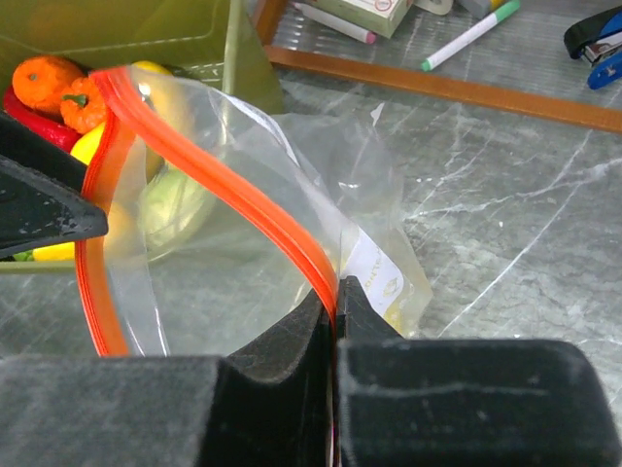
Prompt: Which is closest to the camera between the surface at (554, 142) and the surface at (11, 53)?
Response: the surface at (554, 142)

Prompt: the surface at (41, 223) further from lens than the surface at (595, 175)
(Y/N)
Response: N

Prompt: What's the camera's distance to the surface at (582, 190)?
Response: 38.6 cm

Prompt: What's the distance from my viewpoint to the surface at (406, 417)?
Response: 2.9 cm

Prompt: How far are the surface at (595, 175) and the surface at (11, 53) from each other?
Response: 64.6 cm

